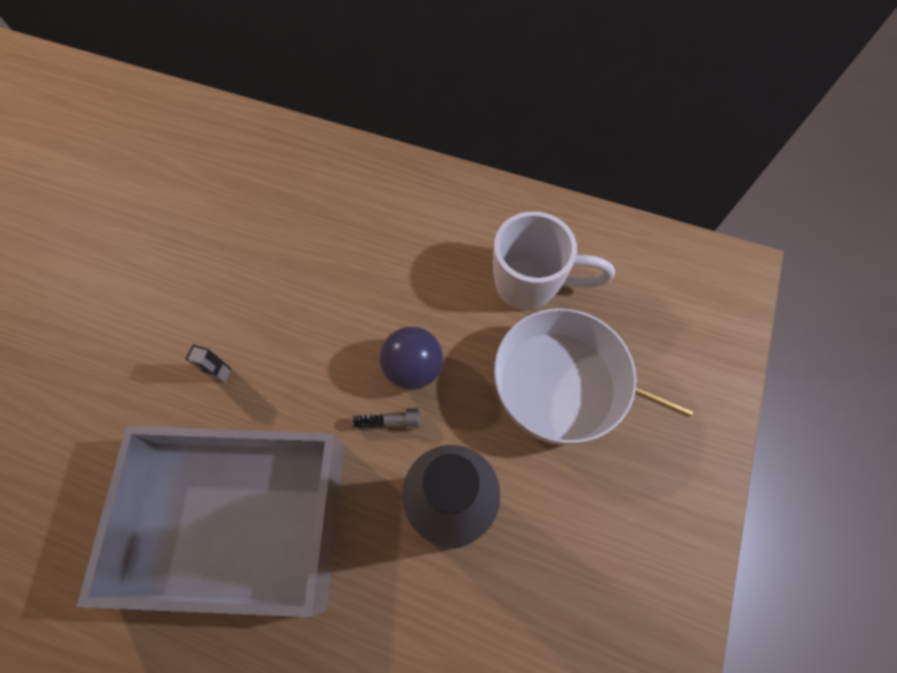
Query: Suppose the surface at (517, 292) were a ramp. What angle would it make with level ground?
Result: About 86 deg.
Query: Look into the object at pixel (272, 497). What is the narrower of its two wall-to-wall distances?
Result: About 4.7 inches.
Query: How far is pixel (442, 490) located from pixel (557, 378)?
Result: About 9.3 inches.
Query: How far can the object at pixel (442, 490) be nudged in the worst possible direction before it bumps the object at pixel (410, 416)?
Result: About 1.7 inches.
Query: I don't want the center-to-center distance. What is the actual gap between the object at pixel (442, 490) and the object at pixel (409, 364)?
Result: About 2.9 inches.
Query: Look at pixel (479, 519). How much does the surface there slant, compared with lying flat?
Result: About 64 deg.
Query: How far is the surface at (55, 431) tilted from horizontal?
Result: About 0 deg.
